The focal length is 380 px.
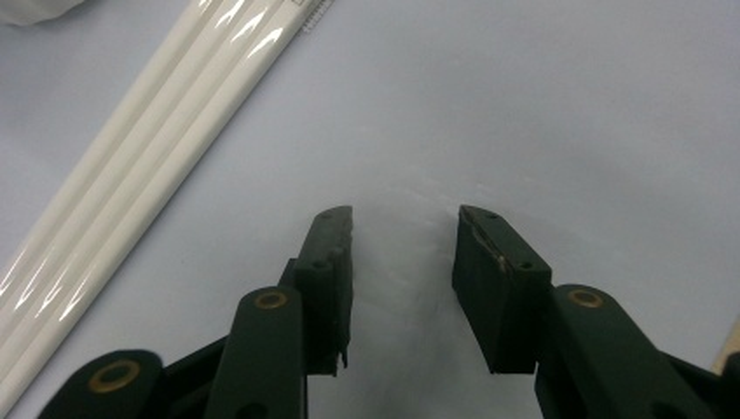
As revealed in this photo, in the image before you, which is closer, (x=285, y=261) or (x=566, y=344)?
(x=566, y=344)

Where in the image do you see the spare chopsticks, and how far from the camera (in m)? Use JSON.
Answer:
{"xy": [131, 184], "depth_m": 0.108}

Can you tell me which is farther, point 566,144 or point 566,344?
point 566,144

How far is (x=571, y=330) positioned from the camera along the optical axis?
5.9cm

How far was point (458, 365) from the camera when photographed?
0.355ft

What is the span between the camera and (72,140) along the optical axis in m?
0.111

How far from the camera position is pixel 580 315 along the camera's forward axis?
0.063 m

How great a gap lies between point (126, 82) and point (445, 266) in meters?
0.110

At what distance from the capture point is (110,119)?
0.366ft

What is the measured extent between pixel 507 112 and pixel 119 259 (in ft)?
0.398

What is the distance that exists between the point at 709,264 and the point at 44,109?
0.204 m

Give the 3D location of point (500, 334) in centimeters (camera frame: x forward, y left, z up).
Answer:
(7.1, -2.4, -2.3)

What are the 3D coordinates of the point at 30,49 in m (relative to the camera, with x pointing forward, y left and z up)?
(0.114, 0.102, 0.048)

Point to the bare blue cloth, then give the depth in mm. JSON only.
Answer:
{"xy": [566, 105], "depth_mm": 116}

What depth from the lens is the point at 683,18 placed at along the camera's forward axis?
121mm

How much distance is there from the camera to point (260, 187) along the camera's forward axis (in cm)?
11.2

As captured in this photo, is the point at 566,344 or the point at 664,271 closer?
the point at 566,344

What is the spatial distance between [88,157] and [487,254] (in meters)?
0.114

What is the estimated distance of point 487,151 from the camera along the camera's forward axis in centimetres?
11.4
